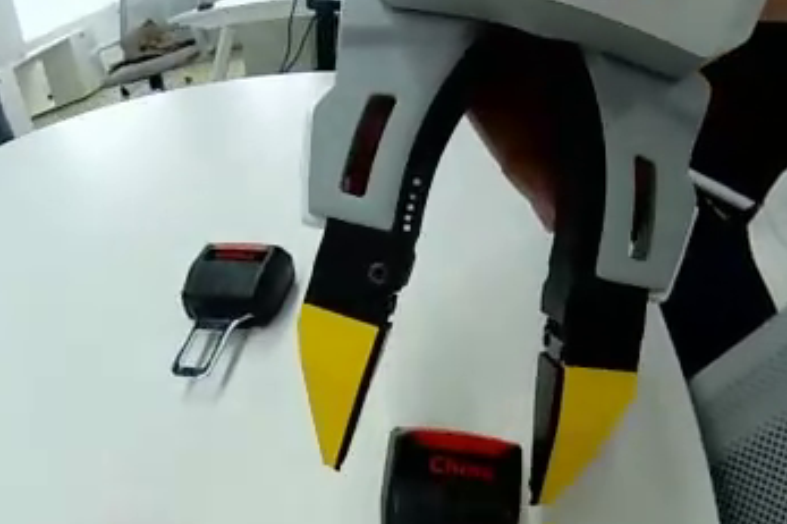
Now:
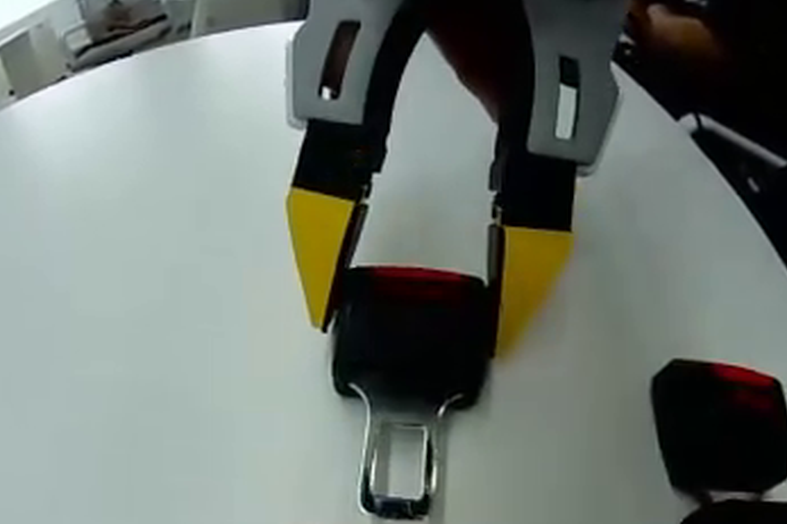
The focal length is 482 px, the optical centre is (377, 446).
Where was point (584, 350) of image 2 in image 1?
hidden
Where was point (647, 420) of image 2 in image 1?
[379, 478]
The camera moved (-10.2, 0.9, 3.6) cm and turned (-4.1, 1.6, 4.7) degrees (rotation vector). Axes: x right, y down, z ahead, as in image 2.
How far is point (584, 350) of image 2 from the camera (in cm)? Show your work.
Same point in image 1: hidden, so can't triangulate
Depth by eye ≈ 16.9 cm
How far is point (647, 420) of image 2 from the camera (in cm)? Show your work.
Same point in image 1: (379, 478)
Lens distortion: too large to triangulate
Depth by eye ≈ 15.6 cm
